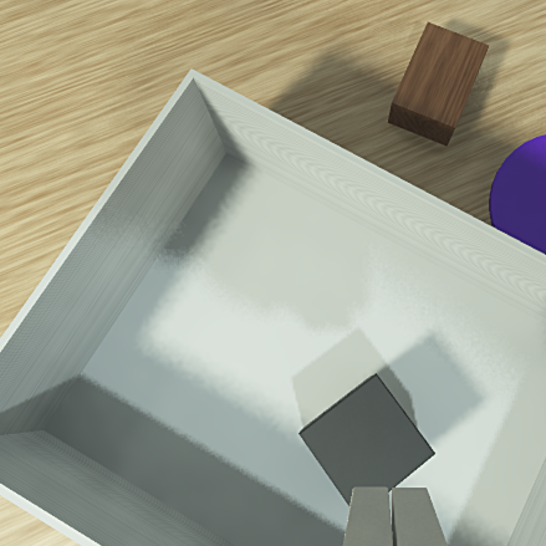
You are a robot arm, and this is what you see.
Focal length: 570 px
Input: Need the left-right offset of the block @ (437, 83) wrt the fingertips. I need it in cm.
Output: right: 3.0 centimetres
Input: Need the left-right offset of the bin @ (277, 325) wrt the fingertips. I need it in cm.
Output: left: 5.0 centimetres
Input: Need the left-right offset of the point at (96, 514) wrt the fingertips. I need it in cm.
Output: left: 10.5 centimetres
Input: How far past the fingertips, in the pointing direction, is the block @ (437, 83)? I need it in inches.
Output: around 6.1 inches
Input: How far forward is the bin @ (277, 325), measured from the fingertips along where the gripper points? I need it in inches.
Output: around 5.2 inches
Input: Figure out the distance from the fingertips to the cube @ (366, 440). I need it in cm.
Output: around 8.0 centimetres
